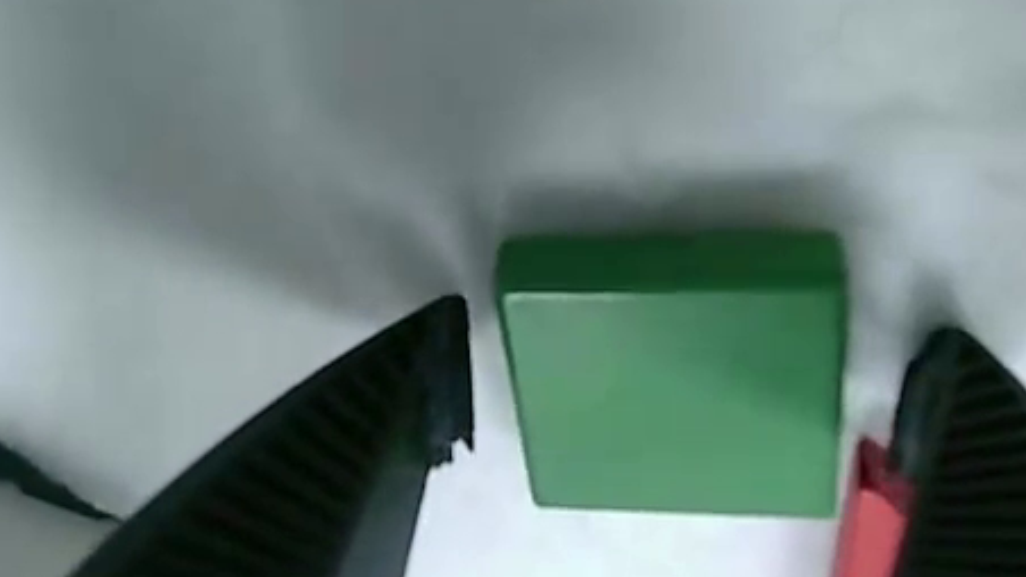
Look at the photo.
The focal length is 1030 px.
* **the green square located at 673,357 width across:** 3.8 centimetres
